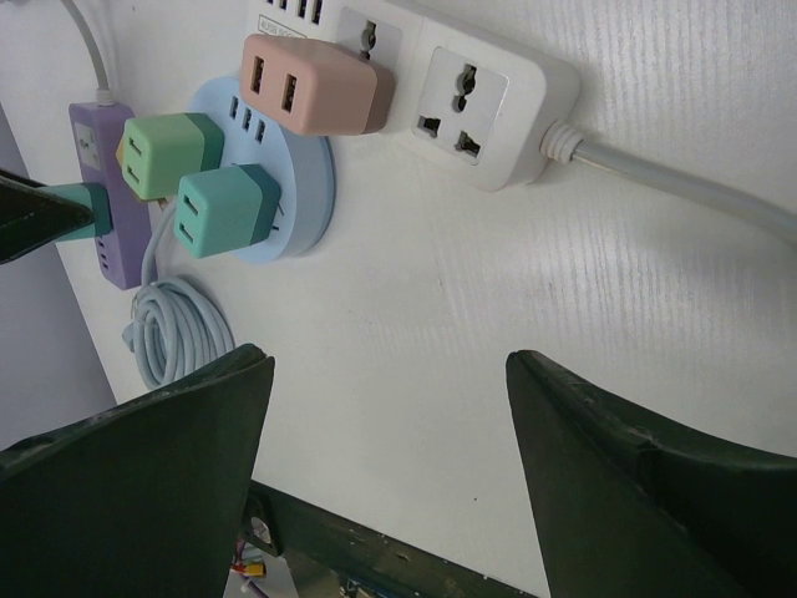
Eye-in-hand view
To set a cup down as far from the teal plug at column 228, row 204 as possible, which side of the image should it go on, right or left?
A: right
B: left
A
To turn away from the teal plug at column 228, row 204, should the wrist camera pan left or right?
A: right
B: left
A
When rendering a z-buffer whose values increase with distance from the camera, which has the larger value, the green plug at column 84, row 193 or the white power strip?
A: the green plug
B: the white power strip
A
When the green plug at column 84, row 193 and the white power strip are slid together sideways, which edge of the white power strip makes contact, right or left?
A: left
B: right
A
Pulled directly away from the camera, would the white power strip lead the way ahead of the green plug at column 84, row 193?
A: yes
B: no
B
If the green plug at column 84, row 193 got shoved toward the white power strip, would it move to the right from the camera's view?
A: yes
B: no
A
